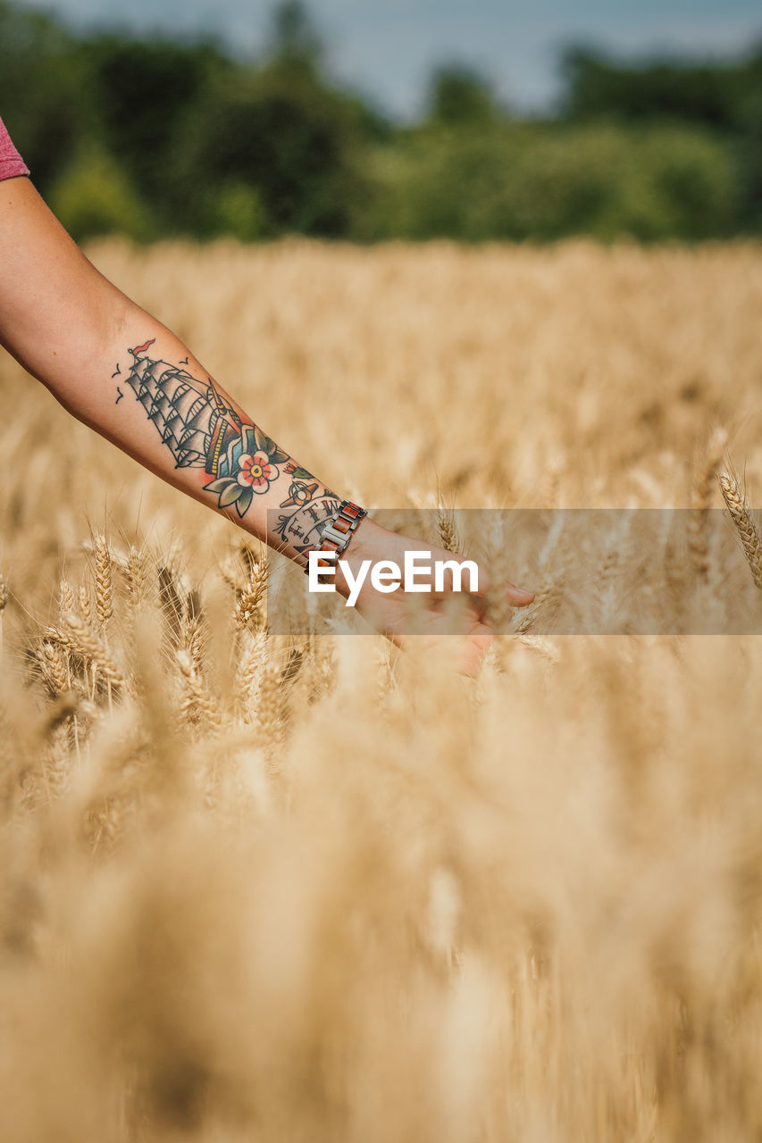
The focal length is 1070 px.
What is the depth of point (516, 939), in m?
0.579
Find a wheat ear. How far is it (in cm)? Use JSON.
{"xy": [103, 580], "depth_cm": 78.9}
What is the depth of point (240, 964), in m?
0.519
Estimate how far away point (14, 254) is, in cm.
78.0
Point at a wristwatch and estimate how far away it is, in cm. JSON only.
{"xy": [338, 534], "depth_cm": 85.5}
